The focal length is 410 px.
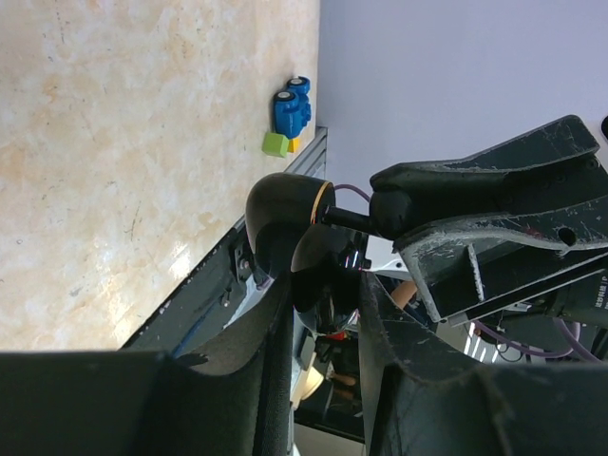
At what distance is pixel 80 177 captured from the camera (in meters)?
0.273

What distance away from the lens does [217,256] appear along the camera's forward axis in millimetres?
475

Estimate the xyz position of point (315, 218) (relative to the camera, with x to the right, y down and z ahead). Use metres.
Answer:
(0.004, -0.003, 0.136)

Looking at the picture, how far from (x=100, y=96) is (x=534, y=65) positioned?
643 millimetres

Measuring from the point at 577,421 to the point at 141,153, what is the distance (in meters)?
0.335

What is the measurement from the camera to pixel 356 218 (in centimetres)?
13.8

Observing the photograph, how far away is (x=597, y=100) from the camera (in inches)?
24.79

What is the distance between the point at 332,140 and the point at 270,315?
0.752m

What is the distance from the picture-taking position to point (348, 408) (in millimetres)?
4157

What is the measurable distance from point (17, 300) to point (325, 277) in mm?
213

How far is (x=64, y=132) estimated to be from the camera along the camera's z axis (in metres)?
0.254

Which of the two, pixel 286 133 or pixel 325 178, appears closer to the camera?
pixel 286 133

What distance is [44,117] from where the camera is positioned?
9.42 inches

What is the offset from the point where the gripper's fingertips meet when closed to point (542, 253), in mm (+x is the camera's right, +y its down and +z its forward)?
(99, -8, 30)

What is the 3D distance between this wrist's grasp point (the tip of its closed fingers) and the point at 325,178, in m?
0.742

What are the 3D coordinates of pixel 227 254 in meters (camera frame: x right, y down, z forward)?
(-0.092, 0.032, 0.503)

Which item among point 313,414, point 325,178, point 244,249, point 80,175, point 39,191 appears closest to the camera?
point 39,191

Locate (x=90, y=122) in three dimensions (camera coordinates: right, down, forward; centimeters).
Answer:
(-13.7, -6.8, 27.2)

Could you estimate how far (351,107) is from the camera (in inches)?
30.42

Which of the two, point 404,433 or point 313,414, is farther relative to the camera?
point 313,414

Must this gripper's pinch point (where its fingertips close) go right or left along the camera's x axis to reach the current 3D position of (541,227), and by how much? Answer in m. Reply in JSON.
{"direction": "right", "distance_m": 0.085}

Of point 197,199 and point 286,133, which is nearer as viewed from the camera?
point 197,199

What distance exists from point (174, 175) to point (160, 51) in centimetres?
10.2

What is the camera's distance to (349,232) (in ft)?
0.443

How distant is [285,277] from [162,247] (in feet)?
0.878

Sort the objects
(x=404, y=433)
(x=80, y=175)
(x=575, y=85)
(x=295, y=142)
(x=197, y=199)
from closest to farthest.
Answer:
(x=404, y=433), (x=80, y=175), (x=197, y=199), (x=295, y=142), (x=575, y=85)

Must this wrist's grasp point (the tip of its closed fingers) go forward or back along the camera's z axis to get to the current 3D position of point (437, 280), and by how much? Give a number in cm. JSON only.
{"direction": "forward", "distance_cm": 3.1}
